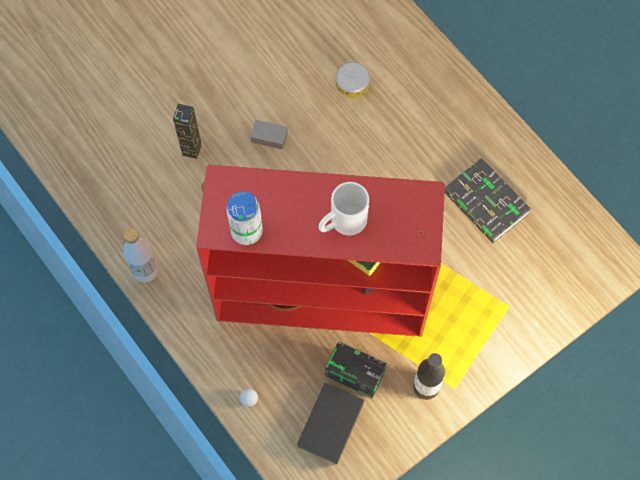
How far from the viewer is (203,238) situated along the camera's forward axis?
7.717 ft

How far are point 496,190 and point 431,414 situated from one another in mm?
561

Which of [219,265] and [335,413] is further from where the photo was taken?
[335,413]

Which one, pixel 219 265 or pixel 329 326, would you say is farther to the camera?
pixel 329 326

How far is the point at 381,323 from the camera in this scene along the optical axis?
109.76 inches

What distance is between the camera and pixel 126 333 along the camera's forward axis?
95.18 inches

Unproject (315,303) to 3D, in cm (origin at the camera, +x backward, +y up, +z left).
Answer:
(-263.8, -13.8, 1.0)

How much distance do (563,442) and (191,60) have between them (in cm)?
157.3

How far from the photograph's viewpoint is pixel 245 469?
3.55m

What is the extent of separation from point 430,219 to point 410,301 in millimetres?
325

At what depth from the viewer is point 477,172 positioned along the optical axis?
2899 millimetres

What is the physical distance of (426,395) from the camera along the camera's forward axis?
2694mm

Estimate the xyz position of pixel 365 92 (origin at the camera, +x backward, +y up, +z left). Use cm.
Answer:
(-300.5, 36.6, -11.3)

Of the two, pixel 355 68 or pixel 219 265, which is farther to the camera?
pixel 355 68

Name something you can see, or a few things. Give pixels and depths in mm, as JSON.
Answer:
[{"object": "can", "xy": [352, 79], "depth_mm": 2984}, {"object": "jar", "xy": [244, 217], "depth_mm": 2223}]

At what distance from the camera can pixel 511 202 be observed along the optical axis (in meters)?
2.87

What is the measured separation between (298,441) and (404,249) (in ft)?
1.86

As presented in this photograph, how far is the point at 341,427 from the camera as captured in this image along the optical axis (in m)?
2.67
